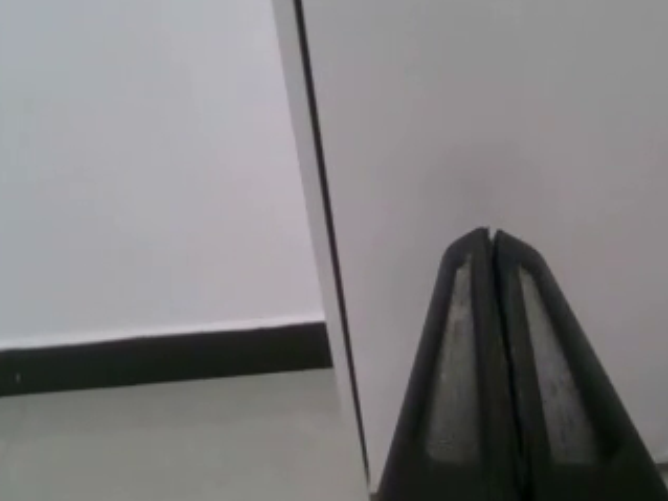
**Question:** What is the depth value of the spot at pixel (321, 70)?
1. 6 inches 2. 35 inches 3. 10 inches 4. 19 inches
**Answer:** 3

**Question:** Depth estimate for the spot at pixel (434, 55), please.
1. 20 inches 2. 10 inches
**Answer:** 2

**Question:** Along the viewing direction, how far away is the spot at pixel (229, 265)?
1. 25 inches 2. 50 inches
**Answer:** 1

